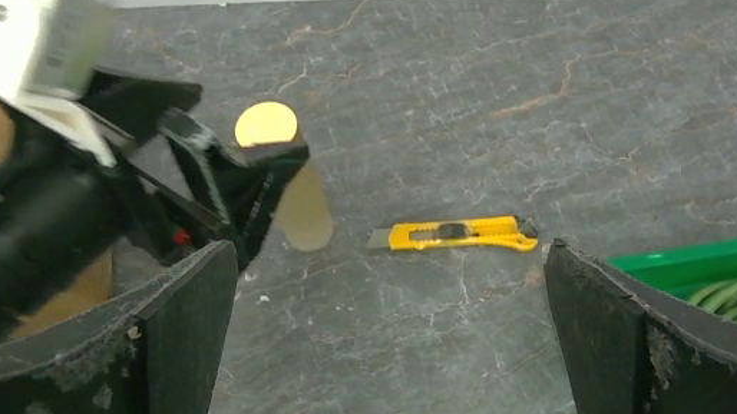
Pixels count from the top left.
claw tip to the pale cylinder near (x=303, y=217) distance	30 centimeters.
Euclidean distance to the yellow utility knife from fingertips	35 centimeters.
